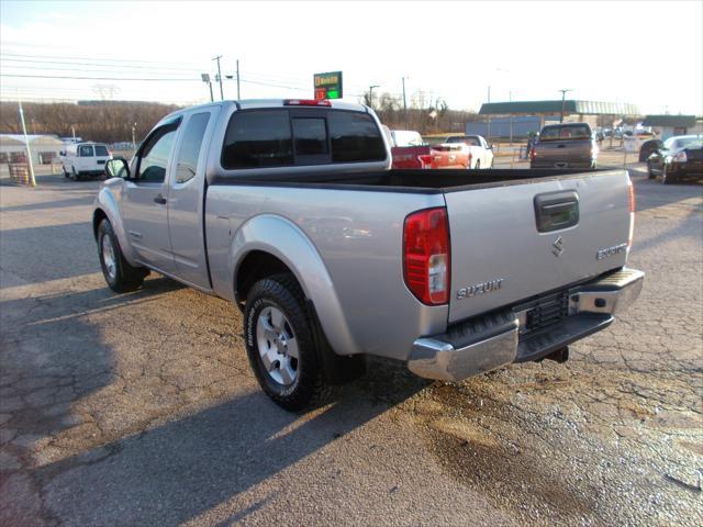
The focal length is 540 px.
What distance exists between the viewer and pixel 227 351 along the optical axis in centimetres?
461

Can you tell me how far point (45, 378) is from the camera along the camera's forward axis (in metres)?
4.19

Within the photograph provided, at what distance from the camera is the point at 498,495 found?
269cm

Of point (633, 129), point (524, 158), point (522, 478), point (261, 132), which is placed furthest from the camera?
point (633, 129)

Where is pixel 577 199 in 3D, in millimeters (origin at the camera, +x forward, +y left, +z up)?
(3234, -1362, 388)

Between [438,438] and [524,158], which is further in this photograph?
[524,158]

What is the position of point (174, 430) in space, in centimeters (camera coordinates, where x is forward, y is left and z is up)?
(338, 112, -105)

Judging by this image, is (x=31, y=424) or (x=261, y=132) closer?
(x=31, y=424)

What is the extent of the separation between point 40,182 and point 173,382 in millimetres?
30468

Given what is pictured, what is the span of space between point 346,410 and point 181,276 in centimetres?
218

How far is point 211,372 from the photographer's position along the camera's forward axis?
4.20 metres

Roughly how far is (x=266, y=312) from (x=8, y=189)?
27382 millimetres

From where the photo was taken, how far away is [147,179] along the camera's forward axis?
534cm

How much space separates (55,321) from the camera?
5.52 meters

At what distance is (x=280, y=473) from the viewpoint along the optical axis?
115 inches

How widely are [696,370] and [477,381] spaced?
5.49 feet

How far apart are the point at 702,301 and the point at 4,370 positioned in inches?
259

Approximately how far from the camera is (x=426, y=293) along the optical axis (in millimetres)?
2629

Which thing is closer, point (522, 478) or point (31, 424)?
point (522, 478)

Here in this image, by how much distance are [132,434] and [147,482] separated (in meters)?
0.57

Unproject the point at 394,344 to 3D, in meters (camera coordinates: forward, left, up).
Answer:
(2.85, -0.23, -0.43)

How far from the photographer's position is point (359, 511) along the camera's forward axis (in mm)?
2607

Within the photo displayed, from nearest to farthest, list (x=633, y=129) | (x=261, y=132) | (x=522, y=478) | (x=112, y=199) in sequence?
(x=522, y=478)
(x=261, y=132)
(x=112, y=199)
(x=633, y=129)
